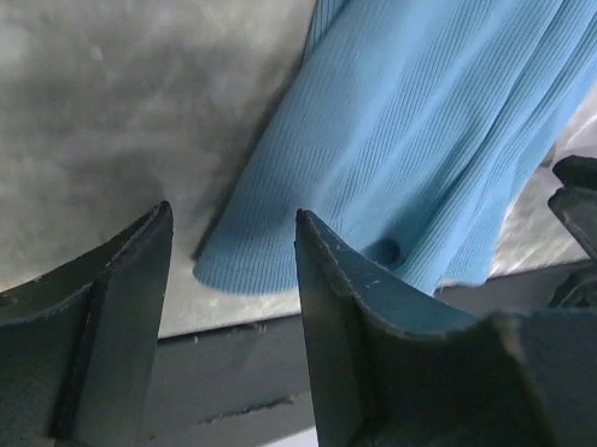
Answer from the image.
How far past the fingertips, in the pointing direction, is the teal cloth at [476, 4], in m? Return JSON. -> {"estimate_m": 0.05}
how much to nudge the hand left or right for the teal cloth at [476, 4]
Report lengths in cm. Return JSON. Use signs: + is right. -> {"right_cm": 7}
